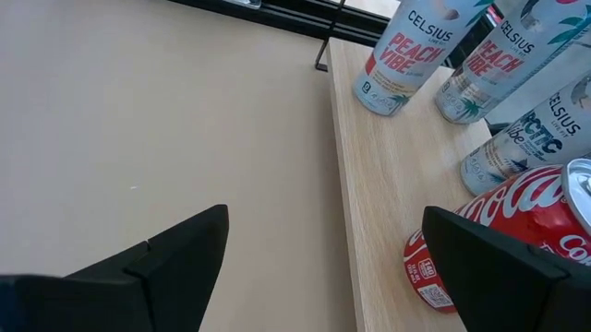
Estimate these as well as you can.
Q1. Is the distance from the camera to point (233,312) greater than the distance to point (549,177)?
A1. Yes

Q2. In this photo, does point (180,263) lie less than 0.031m from the point the shot was taken from?
A2. No

Q3. Does point (195,304) lie farther from the camera than point (413,24)?
A3. No

Q4. Point (232,58) is less than 0.63m from camera, true?
A4. Yes

Q5. How much distance separates the camera from point (290,141)?
A5. It's roughly 0.315m from the lens.

Q6. Measure the straight-line distance from point (233,312) to point (549,177).
A6. Estimated: 0.209m.

Q7. Measure the straight-line distance from point (180,263) to point (232,58).
A7. I get 0.325m.

